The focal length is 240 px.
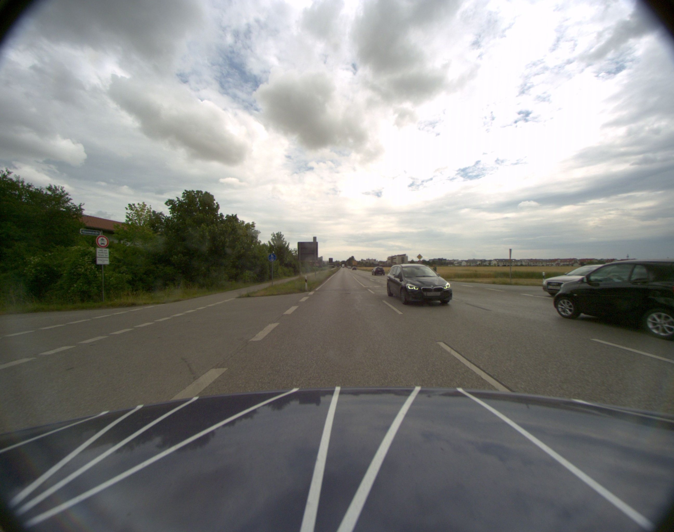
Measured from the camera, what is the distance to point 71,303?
1069cm

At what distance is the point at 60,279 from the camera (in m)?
11.9

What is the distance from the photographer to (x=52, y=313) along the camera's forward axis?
9657mm

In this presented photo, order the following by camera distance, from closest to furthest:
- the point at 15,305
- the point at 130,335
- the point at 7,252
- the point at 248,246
the point at 130,335 < the point at 15,305 < the point at 7,252 < the point at 248,246

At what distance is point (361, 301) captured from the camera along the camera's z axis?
11.2 meters

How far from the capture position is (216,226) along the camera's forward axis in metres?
19.5

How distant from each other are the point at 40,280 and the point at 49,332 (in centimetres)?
659

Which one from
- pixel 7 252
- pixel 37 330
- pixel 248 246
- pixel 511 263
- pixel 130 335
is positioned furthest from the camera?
pixel 248 246

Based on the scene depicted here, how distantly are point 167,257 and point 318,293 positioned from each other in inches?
494

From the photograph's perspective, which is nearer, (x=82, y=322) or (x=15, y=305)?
(x=82, y=322)

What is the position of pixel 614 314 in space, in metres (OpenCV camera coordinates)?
(6.03, 1.00, 5.17)

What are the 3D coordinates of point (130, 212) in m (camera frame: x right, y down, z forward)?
(-24.40, -6.59, 27.80)

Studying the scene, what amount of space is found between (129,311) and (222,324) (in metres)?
6.14

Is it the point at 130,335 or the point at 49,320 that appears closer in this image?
the point at 130,335

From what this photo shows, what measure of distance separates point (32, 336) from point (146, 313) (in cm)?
309

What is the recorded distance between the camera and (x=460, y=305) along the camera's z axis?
935 cm

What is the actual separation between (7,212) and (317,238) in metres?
23.2

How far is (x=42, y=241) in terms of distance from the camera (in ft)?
47.7

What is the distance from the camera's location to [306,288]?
16407mm

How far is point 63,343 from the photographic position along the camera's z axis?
5692 millimetres

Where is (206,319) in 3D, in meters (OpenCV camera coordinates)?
(-4.56, 1.74, 8.17)

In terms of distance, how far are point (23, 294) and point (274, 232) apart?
3458cm
